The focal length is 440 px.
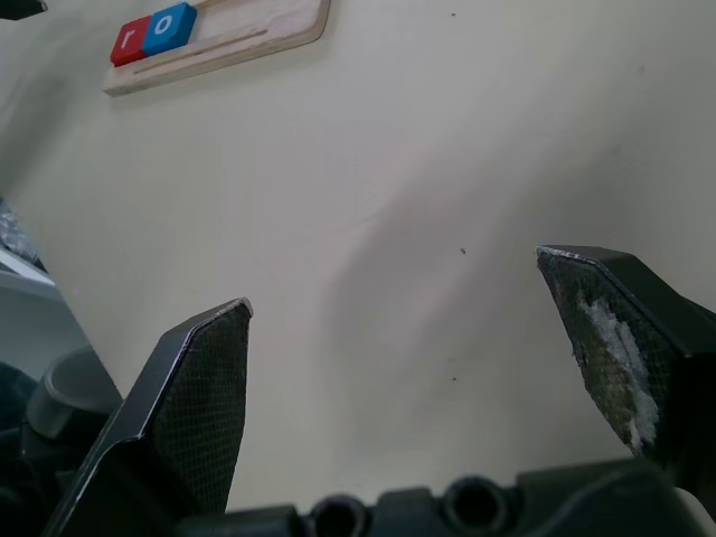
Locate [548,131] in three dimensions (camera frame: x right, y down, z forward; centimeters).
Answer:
(6.5, -4.6, 14.6)

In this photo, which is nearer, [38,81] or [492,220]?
[492,220]

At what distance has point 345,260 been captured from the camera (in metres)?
0.16

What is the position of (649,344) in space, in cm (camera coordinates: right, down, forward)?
(4.3, 1.1, 6.4)

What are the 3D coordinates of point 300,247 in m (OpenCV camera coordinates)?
(-0.020, -0.008, 0.169)

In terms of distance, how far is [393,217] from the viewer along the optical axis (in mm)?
158

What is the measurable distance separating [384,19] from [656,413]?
18.6cm

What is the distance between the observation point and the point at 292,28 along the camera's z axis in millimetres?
210

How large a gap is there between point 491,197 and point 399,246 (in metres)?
0.03

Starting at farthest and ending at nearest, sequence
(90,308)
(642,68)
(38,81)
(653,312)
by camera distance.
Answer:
(38,81), (90,308), (642,68), (653,312)

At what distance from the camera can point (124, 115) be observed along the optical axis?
24.5cm

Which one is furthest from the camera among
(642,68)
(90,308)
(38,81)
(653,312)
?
(38,81)

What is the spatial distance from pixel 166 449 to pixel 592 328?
7.3 centimetres

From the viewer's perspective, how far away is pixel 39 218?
24.4cm

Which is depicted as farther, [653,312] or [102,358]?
[102,358]

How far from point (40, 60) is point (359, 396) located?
33.5 centimetres

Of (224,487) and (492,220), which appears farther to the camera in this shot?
(492,220)

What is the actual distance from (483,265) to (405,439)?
5.8 centimetres

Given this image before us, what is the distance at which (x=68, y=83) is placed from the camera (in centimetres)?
28.2

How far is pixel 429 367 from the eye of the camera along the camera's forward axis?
0.13 meters

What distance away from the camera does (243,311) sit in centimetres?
9.8

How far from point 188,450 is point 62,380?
38.8cm

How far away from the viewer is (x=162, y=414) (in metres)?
0.06
